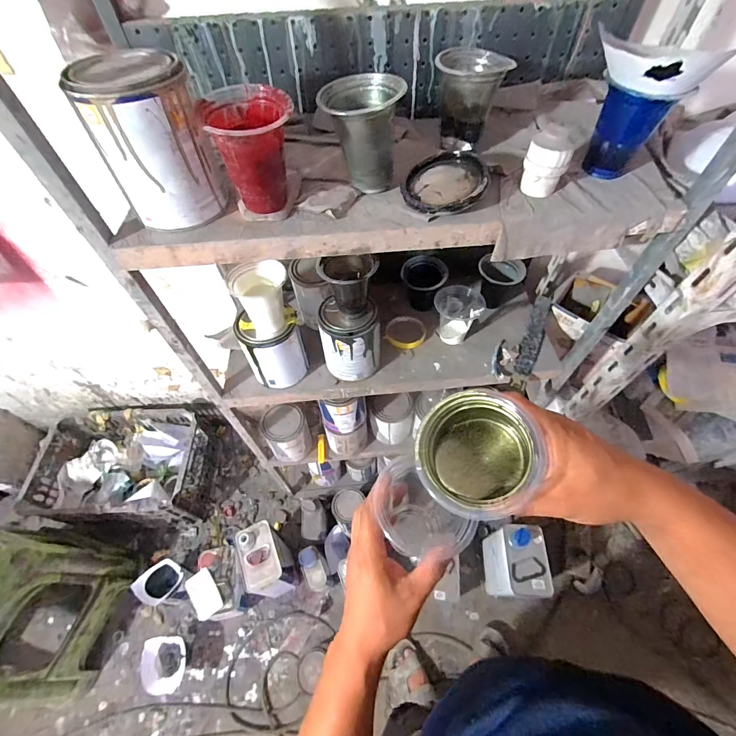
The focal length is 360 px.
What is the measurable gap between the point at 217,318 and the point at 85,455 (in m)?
0.790

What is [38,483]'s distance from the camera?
3.914ft

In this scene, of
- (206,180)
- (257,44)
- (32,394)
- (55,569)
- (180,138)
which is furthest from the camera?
(32,394)

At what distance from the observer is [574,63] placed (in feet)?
1.698

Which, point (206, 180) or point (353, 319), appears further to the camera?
point (353, 319)

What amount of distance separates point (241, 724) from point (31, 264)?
1.331 m

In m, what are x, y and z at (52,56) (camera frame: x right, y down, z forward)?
(-0.483, -0.476, 0.546)

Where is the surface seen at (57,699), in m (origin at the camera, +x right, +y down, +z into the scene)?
(-0.885, 0.944, 1.026)

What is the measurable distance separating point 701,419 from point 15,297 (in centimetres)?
170.0

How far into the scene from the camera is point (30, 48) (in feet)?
1.728

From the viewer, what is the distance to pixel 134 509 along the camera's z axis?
1.102 m

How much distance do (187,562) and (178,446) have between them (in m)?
0.406

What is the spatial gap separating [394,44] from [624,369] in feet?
1.953

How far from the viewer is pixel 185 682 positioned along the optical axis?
1083 mm

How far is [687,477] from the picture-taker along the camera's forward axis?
138.8 cm

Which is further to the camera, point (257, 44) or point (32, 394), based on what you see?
point (32, 394)

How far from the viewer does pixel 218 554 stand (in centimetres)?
114.0

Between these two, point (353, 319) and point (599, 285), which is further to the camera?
point (599, 285)

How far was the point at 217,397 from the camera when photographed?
2.224 ft

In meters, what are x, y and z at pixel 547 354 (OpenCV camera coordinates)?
(0.358, -0.027, 0.714)

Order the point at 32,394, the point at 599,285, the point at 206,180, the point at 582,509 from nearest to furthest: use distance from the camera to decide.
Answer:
the point at 582,509, the point at 206,180, the point at 599,285, the point at 32,394

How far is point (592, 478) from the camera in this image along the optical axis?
0.821 feet

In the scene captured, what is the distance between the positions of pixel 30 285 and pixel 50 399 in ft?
2.150
